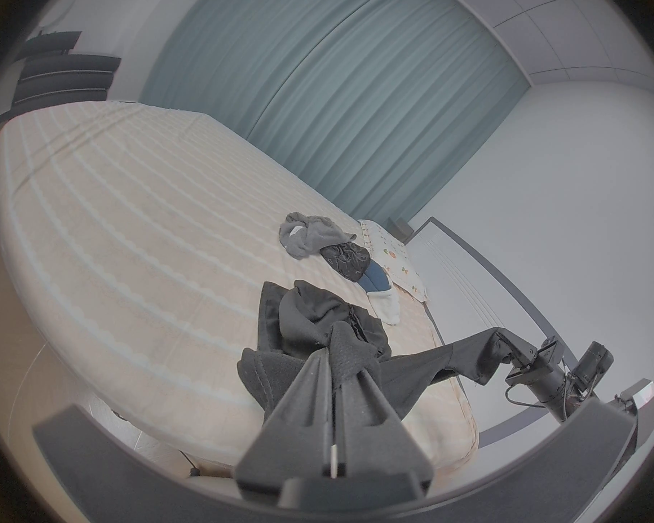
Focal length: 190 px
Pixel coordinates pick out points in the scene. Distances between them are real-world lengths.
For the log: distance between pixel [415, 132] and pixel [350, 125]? 1.9ft
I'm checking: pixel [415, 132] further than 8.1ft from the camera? nope
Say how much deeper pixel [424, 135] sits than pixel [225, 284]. 3.3ft
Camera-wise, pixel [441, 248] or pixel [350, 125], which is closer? pixel [441, 248]
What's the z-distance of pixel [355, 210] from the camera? 5.8ft
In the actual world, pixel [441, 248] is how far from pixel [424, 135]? 3.4ft
